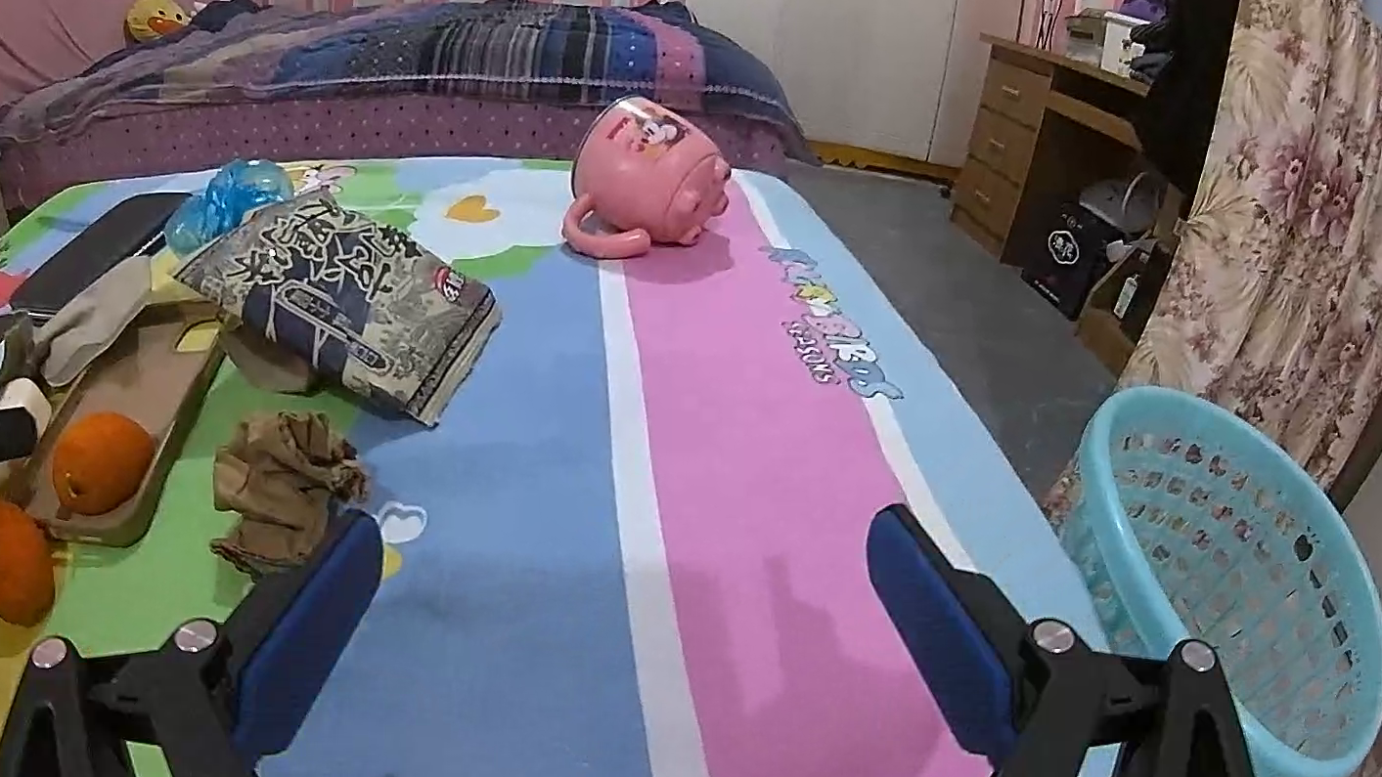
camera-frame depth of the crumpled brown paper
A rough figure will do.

Around 0.15m.

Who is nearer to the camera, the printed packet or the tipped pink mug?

The printed packet.

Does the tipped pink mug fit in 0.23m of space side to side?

Yes.

